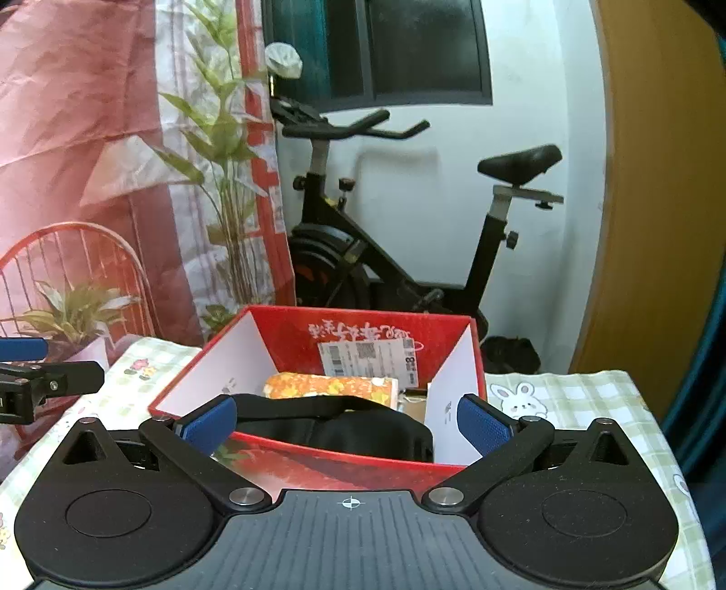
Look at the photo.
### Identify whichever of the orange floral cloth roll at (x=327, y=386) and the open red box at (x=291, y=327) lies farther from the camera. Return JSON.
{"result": "open red box"}

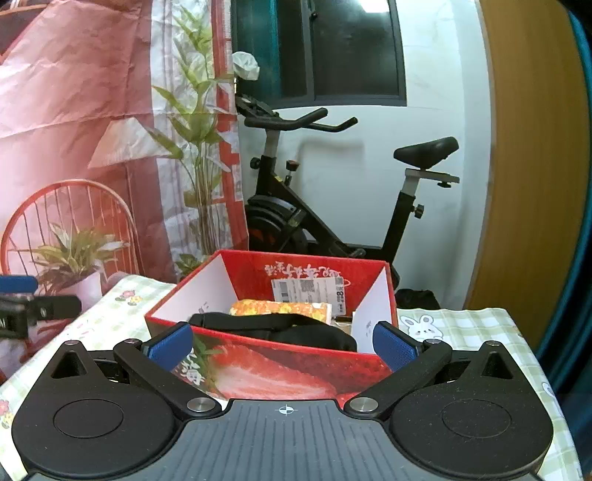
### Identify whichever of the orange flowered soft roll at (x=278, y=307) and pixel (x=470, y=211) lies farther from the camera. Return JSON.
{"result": "pixel (x=470, y=211)"}

